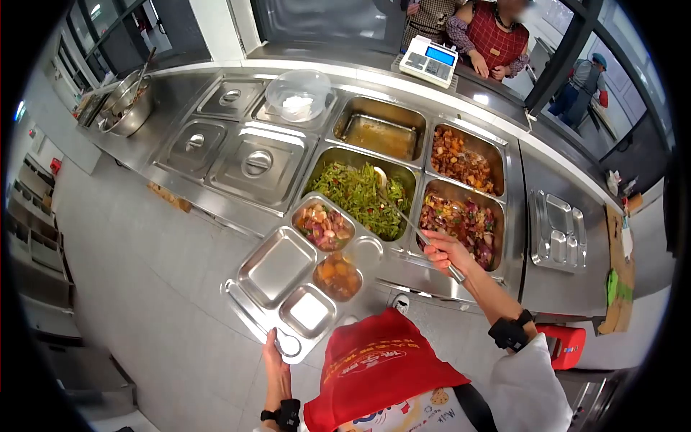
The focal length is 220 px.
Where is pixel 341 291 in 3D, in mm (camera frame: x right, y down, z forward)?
(-6, 203, 481)

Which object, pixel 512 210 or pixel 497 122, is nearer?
pixel 512 210

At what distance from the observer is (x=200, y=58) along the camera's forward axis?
2.952 feet

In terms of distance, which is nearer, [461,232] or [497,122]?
[461,232]

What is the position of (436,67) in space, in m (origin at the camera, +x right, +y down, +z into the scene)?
(0.348, -0.511, 0.667)

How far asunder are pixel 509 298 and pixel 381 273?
0.32 m

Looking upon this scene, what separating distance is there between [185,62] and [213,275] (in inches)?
60.51

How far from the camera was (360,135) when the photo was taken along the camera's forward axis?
816mm

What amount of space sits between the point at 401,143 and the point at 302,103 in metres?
0.41

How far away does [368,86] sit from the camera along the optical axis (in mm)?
806

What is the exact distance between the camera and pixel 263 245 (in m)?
0.54

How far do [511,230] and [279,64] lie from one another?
3.882ft

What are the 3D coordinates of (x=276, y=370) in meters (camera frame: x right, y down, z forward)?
(-0.153, 0.379, 0.378)

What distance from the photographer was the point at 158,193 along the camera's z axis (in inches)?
52.68

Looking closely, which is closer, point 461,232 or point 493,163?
point 461,232

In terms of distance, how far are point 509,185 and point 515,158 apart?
0.16m

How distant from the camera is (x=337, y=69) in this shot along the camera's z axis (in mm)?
825

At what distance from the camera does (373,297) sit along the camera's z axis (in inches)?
47.10

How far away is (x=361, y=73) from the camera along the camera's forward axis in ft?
2.66

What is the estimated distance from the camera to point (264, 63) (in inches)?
34.85

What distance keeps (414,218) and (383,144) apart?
34.0 cm
